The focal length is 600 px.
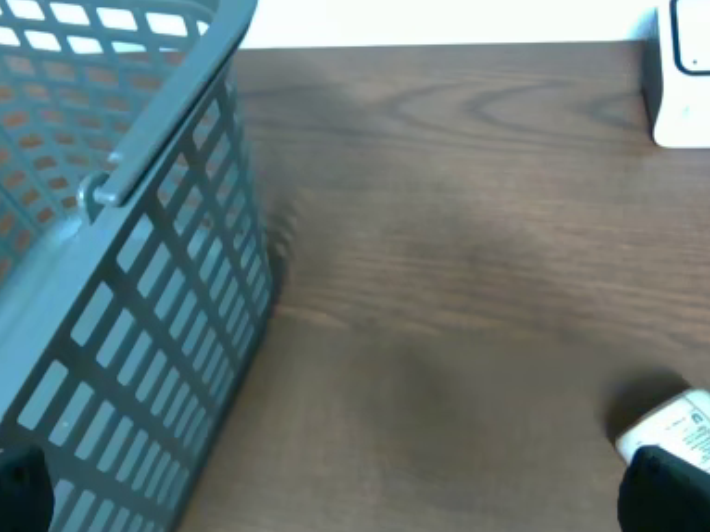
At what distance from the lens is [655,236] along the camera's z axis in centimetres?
50.0

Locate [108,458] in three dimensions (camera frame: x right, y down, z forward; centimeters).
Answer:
(-11.9, 9.3, 28.4)

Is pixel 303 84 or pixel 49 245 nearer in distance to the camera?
pixel 49 245

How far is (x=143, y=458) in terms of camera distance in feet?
1.055

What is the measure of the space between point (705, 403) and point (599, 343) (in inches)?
4.00

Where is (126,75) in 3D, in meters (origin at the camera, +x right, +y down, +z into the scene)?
(-0.146, -0.122, 0.379)

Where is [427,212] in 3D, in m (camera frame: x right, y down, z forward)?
(0.063, -0.048, 0.539)

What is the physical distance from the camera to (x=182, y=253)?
0.297m

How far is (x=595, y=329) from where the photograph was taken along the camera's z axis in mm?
463

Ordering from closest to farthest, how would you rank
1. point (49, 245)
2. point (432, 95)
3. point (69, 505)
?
point (69, 505)
point (49, 245)
point (432, 95)

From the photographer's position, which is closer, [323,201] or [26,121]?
[26,121]

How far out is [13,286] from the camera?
0.513 meters

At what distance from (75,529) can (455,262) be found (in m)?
0.342

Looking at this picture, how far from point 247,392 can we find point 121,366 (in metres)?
0.205

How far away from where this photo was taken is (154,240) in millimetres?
268

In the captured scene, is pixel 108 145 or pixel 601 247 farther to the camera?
pixel 601 247

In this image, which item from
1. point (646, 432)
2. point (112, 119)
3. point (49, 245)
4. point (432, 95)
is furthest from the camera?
point (432, 95)

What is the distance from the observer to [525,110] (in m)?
0.591

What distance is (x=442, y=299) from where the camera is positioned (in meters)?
0.491

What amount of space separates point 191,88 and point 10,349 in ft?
0.397

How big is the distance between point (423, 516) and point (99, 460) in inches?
8.82

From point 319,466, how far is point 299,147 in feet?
1.027

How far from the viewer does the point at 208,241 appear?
1.056 feet
